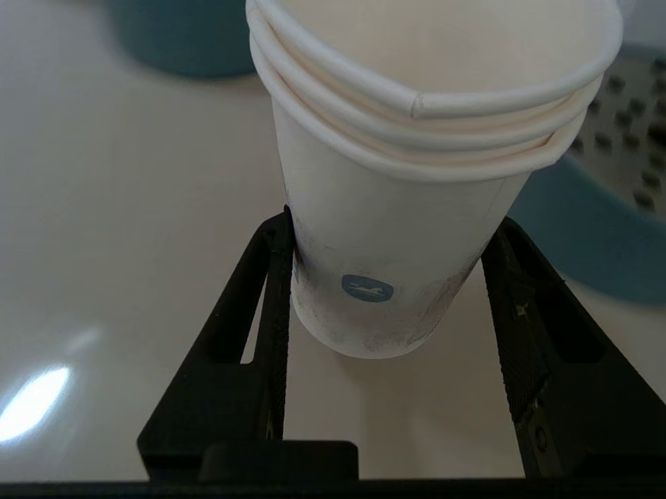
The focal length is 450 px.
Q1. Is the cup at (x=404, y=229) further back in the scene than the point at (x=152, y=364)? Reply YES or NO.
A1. NO

